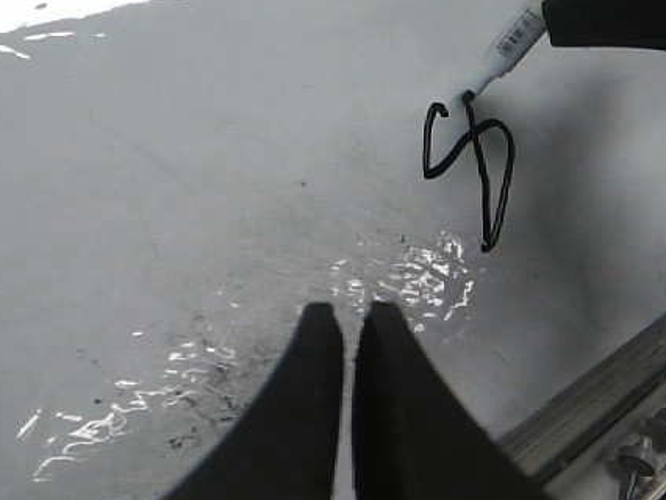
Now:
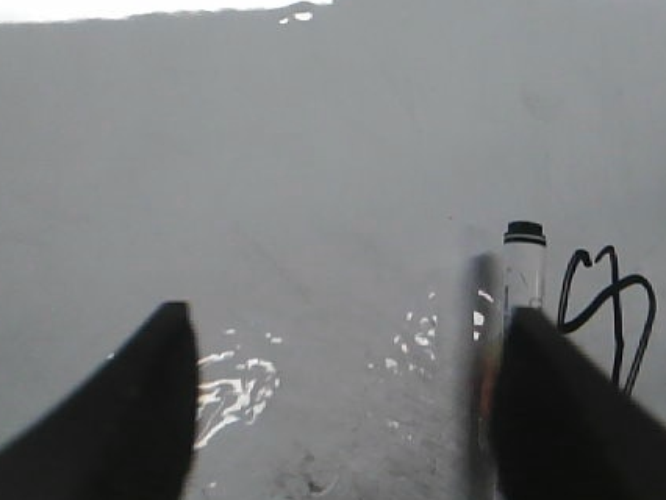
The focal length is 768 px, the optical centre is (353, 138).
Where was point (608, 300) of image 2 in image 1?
[469, 144]
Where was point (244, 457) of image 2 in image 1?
[132, 326]
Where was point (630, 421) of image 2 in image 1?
on the gripper
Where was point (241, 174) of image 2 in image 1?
[80, 66]
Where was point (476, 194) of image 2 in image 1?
[325, 62]
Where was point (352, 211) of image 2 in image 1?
[203, 90]
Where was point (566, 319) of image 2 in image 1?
[431, 165]
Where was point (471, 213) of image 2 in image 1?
[323, 80]
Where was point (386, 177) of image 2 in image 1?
[233, 55]
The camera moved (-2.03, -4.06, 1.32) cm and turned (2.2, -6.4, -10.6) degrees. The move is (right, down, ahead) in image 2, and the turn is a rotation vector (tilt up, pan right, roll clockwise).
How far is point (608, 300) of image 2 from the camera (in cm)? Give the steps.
Match in image 1: (469, 144)
Lens distortion: small
With the camera's turn undone = (469, 144) rotated by (-2.2, 6.4, 10.6) degrees = (552, 204)
Shift in y = 204 - 300 = -96 px
Pixels from centre = 204 - 138 = 66 px
Depth = (focal length * move down - pixels from centre * move ahead) / shift = (768 * (-4.06) - 66 * 1.32) / (-96) = (-3118.08 - 87.12) / (-96) = -3205.2 / (-96) = 33.4 cm
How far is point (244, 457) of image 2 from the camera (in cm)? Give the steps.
Match in image 1: (132, 326)
Lens distortion: small
With the camera's turn undone = (132, 326) rotated by (-2.2, 6.4, 10.6) degrees = (188, 316)
Shift in y = 316 - 457 = -141 px
Pixels from centre = 316 - 138 = 178 px
Depth = (focal length * move down - pixels from centre * move ahead) / shift = (768 * (-4.06) - 178 * 1.32) / (-141) = (-3118.08 - 234.96) / (-141) = -3353.04 / (-141) = 23.8 cm
